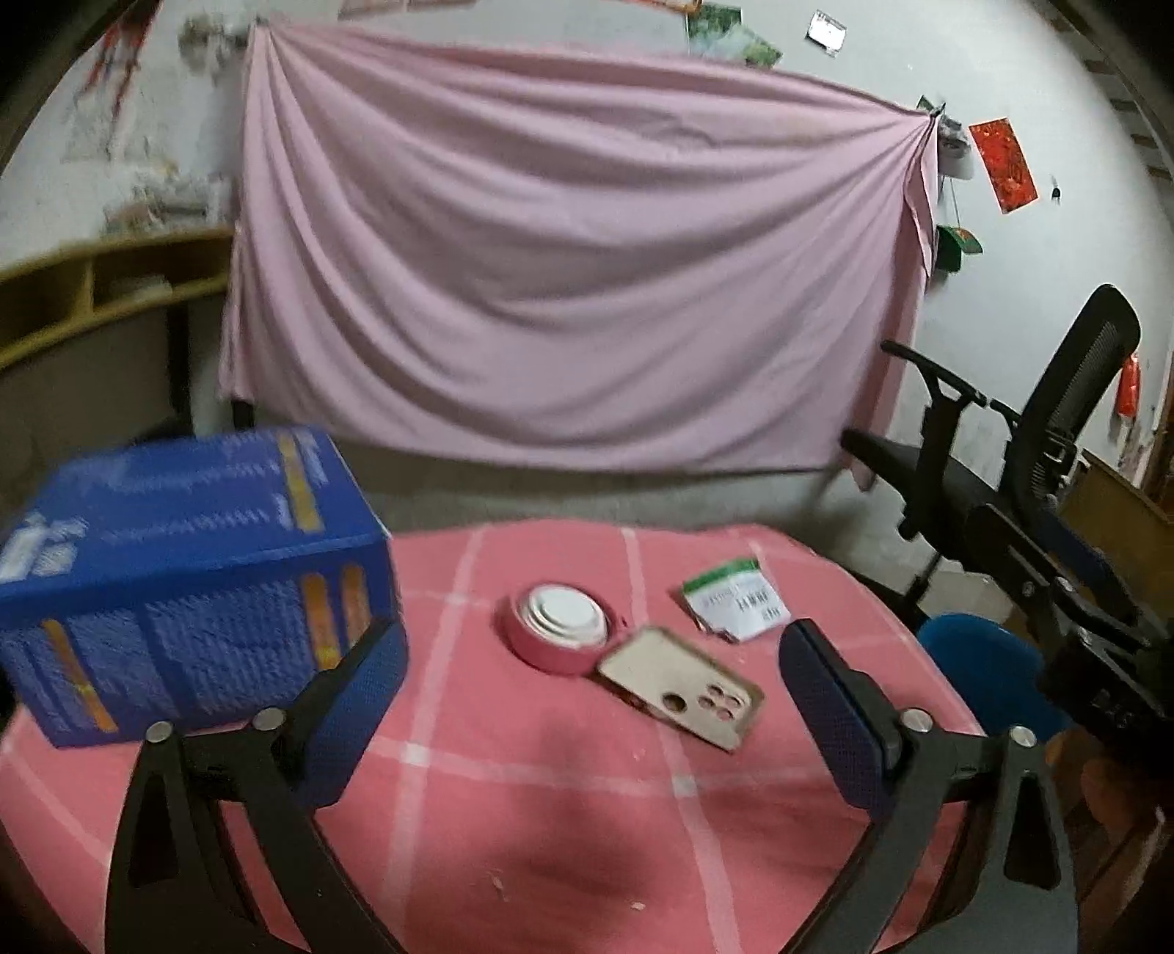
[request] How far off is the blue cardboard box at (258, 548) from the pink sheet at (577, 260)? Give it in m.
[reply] The distance is about 0.893 m.
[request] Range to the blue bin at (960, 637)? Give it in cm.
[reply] That's 35.1 cm.
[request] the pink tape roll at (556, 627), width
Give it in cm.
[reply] 5.4 cm or so.
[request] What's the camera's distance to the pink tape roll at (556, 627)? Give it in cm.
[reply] Depth: 19.8 cm.
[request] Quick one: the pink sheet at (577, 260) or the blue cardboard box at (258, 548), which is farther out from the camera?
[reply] The pink sheet is the more distant one.
